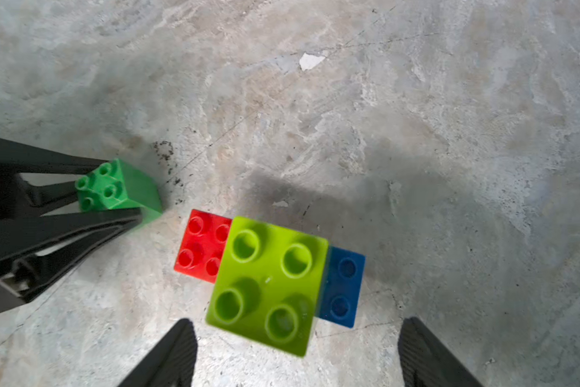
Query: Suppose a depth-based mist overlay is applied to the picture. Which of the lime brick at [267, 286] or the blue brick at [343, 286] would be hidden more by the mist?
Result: the blue brick
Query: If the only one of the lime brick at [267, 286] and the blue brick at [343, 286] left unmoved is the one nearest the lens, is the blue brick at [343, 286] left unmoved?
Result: no
